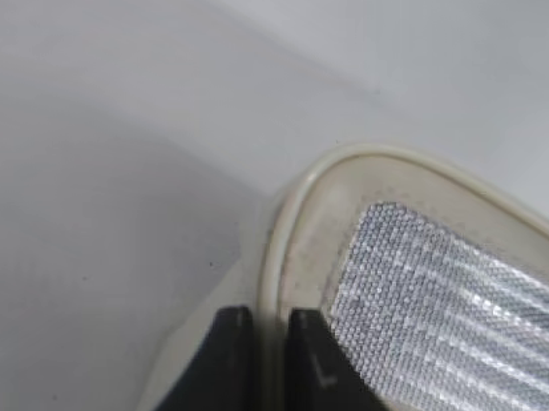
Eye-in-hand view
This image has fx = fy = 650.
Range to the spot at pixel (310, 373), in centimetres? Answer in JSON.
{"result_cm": 9.4}
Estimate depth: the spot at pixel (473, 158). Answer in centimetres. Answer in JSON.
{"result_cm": 34.3}
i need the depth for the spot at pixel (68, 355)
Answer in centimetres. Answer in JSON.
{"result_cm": 25.6}
